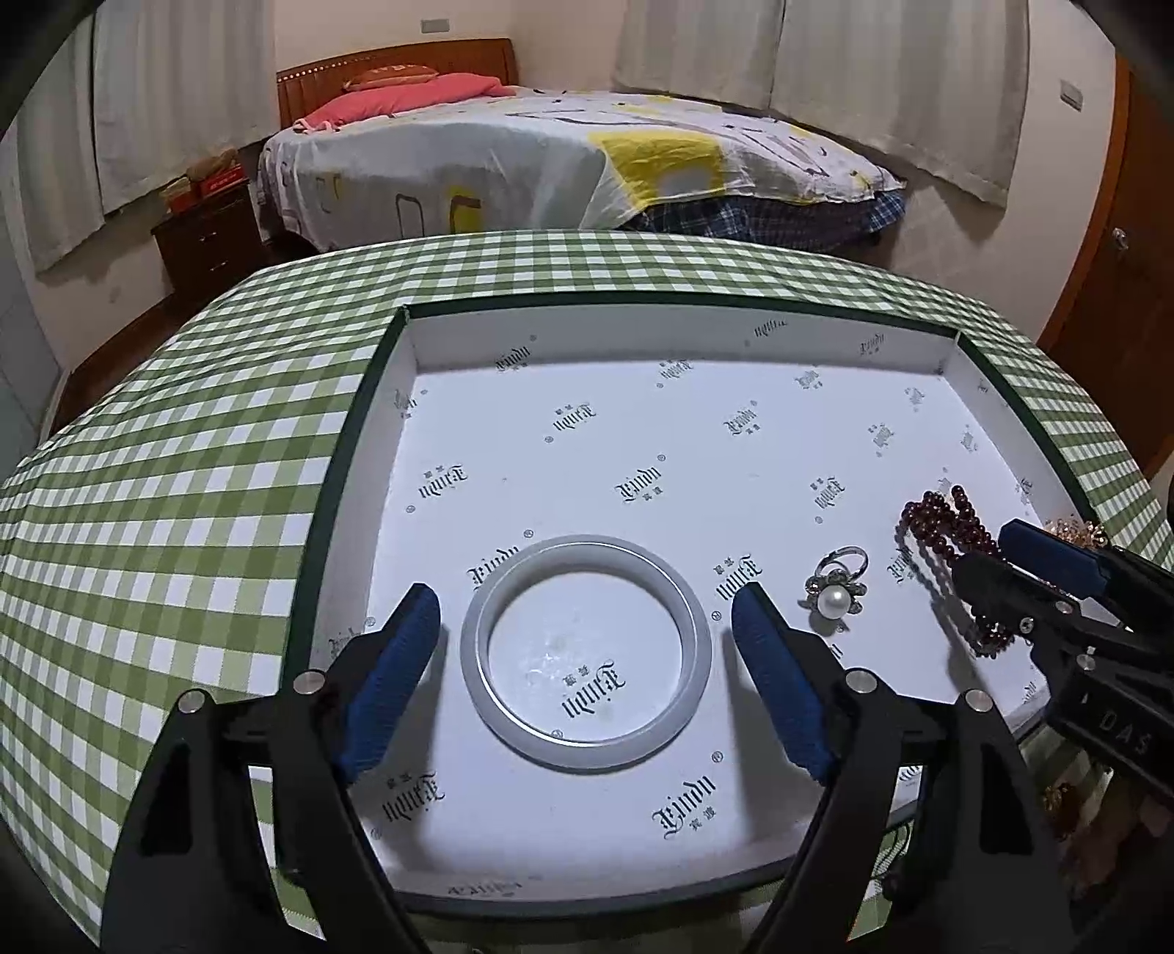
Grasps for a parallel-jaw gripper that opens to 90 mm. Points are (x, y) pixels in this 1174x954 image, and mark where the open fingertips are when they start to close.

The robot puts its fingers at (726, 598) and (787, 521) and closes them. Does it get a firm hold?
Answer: No

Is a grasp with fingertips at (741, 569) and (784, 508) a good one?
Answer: No

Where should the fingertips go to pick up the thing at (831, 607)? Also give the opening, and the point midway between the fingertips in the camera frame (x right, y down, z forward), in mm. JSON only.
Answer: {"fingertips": [[803, 644], [839, 565]], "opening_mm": 35, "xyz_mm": [77, 42, 128]}

